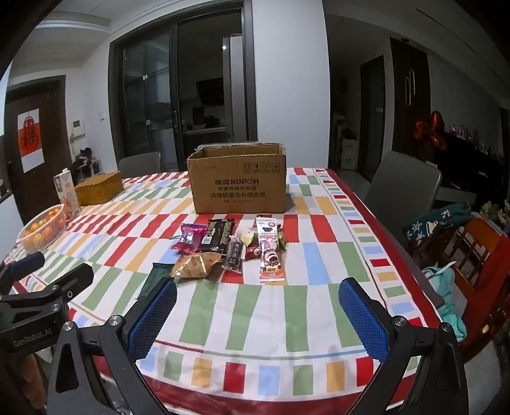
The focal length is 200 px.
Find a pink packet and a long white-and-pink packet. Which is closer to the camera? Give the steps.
Pink packet: pixel (190, 238), depth ≈ 37.3 cm
Long white-and-pink packet: pixel (269, 252), depth ≈ 33.0 cm
Depths: 33.0 < 37.3
Closer: long white-and-pink packet
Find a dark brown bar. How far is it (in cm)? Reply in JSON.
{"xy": [217, 235], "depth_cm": 39.7}
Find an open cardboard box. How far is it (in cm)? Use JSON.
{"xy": [239, 182], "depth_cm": 45.6}
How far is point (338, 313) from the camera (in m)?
0.239
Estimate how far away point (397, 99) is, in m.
1.690
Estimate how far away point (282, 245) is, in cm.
36.6
